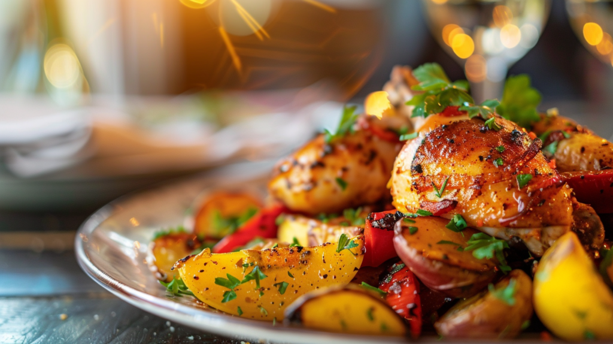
A gripper closing on the chopped parsley garnish at [436, 91] needs an opening of about 2.6 centimeters.
To fit around the yellow potato wedge at [268, 275], the fingers should spread 2.6 centimeters.
Between the red bell pepper slice at [252, 229] and the chopped parsley garnish at [436, 91], the greater distance from the camera belongs to the red bell pepper slice.
Seen from the camera, the roasted chicken piece at [483, 179] lies at a depth of 23.3 centimeters.
